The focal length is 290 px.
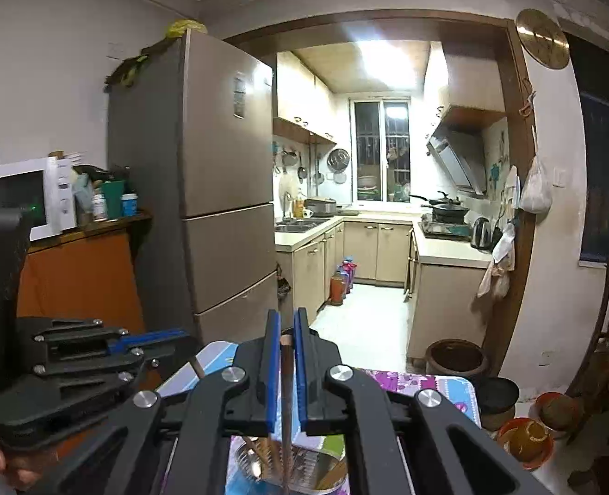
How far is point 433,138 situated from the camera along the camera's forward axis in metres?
2.404

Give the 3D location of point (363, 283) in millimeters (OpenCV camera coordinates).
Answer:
(703, 421, 3315)

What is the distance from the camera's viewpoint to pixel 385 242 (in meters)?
3.083

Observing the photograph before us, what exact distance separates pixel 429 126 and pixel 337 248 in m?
1.574

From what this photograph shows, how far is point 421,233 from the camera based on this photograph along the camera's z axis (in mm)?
2208

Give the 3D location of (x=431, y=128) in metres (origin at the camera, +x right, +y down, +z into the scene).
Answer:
(1.199, -1.106, 2.315)

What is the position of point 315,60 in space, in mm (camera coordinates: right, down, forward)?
(129, -1730, 2230)

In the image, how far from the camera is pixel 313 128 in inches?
99.85

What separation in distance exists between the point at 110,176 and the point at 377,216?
2.790 m

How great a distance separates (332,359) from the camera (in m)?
0.091

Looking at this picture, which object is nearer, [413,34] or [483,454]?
[483,454]

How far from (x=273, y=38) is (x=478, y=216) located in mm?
1891

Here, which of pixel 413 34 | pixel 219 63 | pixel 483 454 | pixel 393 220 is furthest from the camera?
pixel 393 220

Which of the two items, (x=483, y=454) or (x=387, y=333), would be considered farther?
(x=387, y=333)

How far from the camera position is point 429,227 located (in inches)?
81.50

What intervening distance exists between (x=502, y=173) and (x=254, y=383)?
1.967m

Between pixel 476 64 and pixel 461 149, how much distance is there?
78.3 cm

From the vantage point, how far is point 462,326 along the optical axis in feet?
5.144

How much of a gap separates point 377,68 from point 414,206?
173.5 centimetres

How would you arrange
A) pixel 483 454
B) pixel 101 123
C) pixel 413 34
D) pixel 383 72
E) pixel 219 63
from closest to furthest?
pixel 483 454 → pixel 219 63 → pixel 101 123 → pixel 413 34 → pixel 383 72

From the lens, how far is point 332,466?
0.306m

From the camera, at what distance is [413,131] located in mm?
3167

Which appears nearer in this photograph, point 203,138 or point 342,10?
point 203,138
